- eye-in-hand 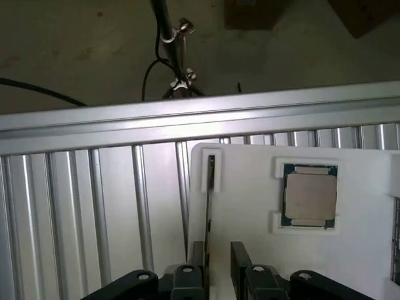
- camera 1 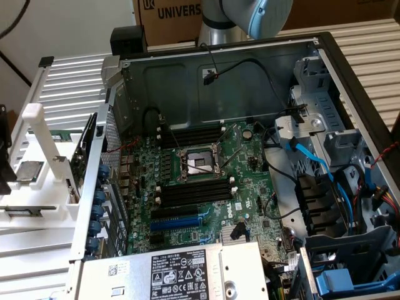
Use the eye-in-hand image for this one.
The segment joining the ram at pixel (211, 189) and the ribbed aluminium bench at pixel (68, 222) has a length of 0.135 metres.
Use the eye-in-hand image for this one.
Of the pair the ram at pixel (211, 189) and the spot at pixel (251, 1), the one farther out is the spot at pixel (251, 1).
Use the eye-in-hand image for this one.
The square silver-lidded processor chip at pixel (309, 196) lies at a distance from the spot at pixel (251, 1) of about 0.886 metres.
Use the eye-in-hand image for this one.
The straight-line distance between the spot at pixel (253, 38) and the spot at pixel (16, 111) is 1.054 metres.
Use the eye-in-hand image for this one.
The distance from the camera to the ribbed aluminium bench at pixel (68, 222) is 0.232 metres.
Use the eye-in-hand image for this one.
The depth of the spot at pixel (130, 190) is 0.233 metres.
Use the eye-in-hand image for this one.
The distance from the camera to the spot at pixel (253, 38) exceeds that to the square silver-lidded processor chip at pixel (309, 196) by 0.893 metres.
